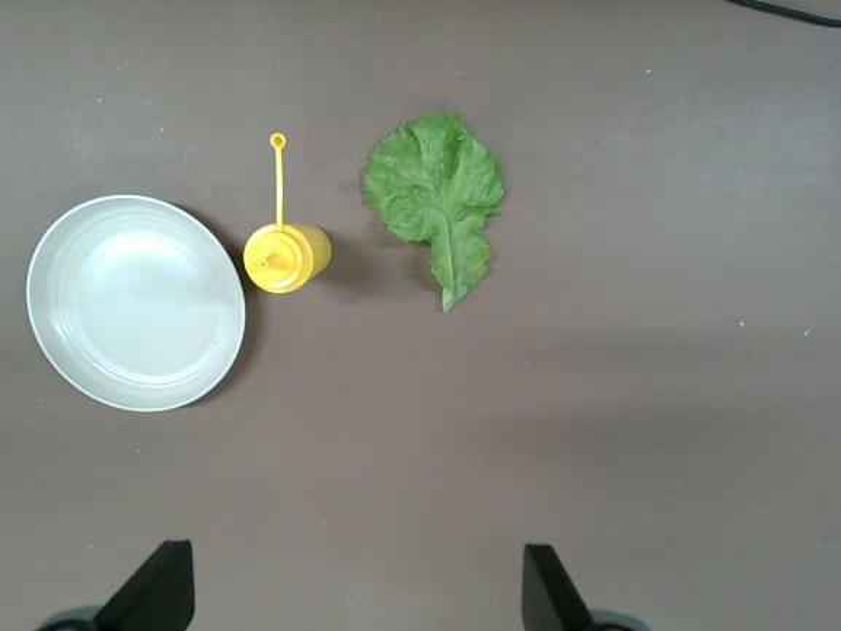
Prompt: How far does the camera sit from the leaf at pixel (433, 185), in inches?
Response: Estimated at 19.6 in.

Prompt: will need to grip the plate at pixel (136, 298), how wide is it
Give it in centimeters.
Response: 19.7 cm wide.

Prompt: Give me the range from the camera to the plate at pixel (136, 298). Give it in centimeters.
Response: About 52.6 cm from the camera.

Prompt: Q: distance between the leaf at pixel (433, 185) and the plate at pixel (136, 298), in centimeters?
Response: Around 29.4 cm.

